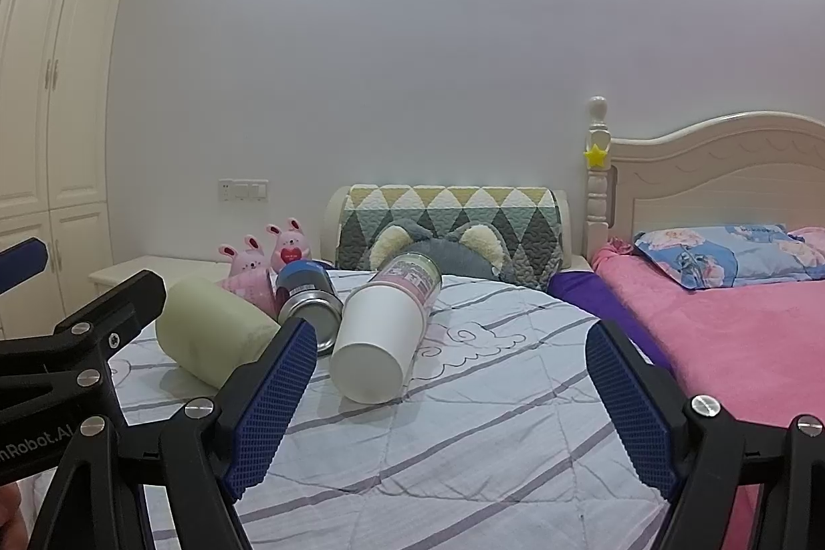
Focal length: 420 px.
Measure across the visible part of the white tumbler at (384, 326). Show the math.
True size ≈ 6.3 cm
Edges: (344, 312), (421, 339)
Size in the image = √((421 - 344)² + (339 - 312)²) = 82 px
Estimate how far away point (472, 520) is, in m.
0.16
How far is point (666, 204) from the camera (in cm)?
124.7
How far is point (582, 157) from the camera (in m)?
1.29
